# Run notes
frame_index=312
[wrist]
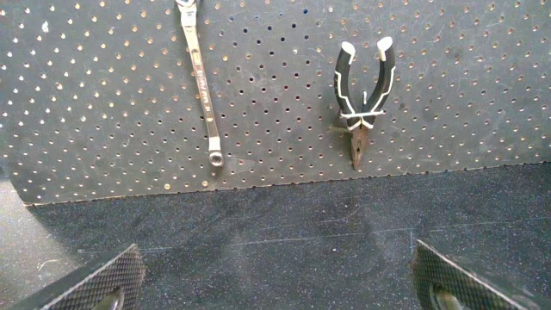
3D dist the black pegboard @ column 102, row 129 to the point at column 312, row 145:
10.3 in
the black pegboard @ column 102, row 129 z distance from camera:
13.5 in
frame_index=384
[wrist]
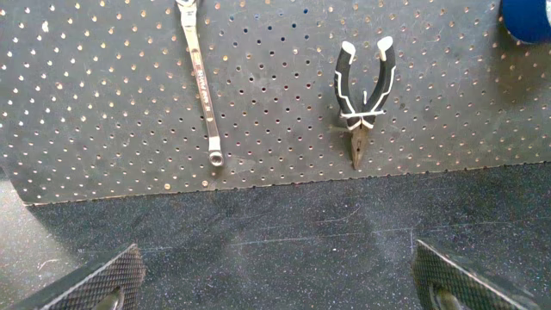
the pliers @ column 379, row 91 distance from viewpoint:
11.9 in
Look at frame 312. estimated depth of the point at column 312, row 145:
14.1 in
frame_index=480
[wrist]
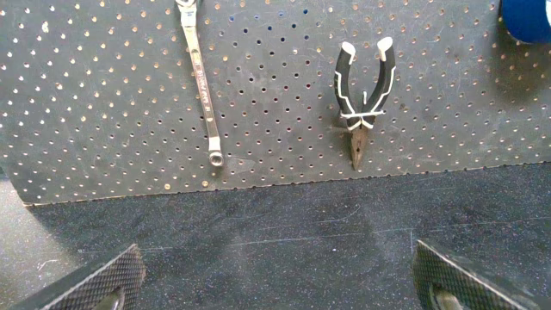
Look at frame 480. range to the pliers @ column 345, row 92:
11.9 in
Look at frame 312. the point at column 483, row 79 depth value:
12.6 in
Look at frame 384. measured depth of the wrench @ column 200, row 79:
12.2 in
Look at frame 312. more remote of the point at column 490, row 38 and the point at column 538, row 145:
The point at column 538, row 145
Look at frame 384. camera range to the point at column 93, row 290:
3.0 in
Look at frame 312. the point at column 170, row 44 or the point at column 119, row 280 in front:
The point at column 119, row 280
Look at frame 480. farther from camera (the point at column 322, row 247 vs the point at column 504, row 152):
The point at column 504, row 152
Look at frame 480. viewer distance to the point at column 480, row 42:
12.0 in
